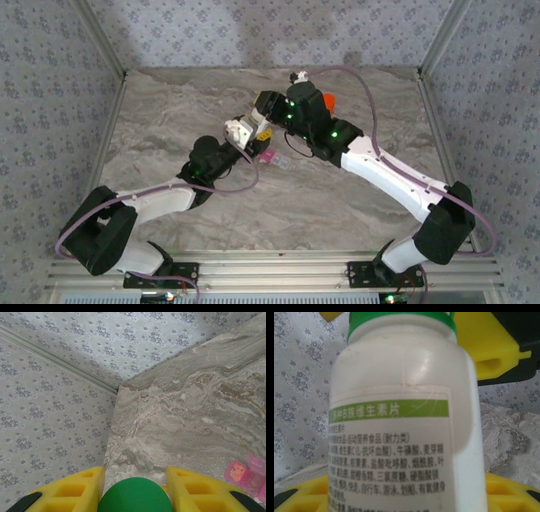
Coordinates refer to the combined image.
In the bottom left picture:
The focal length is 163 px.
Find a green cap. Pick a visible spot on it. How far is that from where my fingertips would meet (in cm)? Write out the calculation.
Where the fingertips would meet: at (135, 473), depth ≈ 9.3 cm
Green cap: at (135, 497), depth ≈ 7.6 cm
Ahead = object depth - fingertip depth = 7.6 - 9.3 = -1.7 cm
Right of the fingertips ≈ 0.0 cm
Down from the fingertips ≈ 0.4 cm
Total distance = √(ahead² + right² + down²) = √((-1.7)² + 0.0² + 0.4²) = 1.7 cm
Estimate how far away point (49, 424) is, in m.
0.621
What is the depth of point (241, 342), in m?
0.399
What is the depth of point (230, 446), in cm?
33.6
